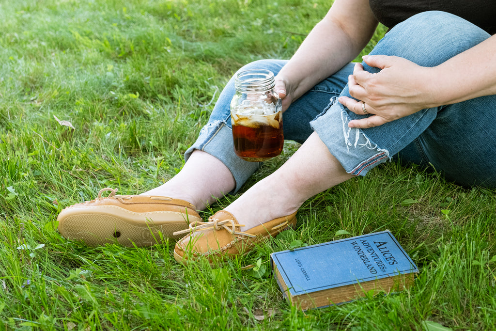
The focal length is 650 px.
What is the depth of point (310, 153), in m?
0.959
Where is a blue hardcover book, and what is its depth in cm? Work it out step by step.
Pixel: (343, 269)
Edges: (276, 278), (411, 260)
Size in the image = √((411 - 276)² + (278 - 260)²) = 136 px
Actual size ≈ 18.7 cm
Distance = focal length × actual size / size in the image = 650 × 18.7 / 136 = 89.4 cm
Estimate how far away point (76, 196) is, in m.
1.185
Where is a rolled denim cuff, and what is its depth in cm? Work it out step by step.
Pixel: (348, 140)
Edges: (322, 112), (372, 167)
Size in the image = √((372 - 322)² + (167 - 112)²) = 74 px
Actual size ≈ 10.5 cm
Distance = focal length × actual size / size in the image = 650 × 10.5 / 74 = 92.2 cm
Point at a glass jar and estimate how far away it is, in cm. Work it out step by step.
Pixel: (256, 117)
Edges: (253, 70), (259, 161)
Size in the image = √((259 - 253)² + (161 - 70)²) = 91 px
Actual size ≈ 13.3 cm
Distance = focal length × actual size / size in the image = 650 × 13.3 / 91 = 95.0 cm
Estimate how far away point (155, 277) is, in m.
0.951
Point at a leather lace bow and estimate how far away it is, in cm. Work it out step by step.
Pixel: (215, 226)
Edges: (174, 232), (255, 236)
Size in the image = √((255 - 174)² + (236 - 232)²) = 81 px
Actual size ≈ 12.2 cm
Distance = focal length × actual size / size in the image = 650 × 12.2 / 81 = 97.9 cm
